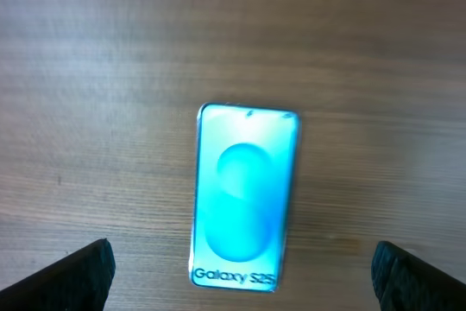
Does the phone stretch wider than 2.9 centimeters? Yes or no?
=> yes
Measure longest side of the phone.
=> It comes to about 14.3 centimeters.
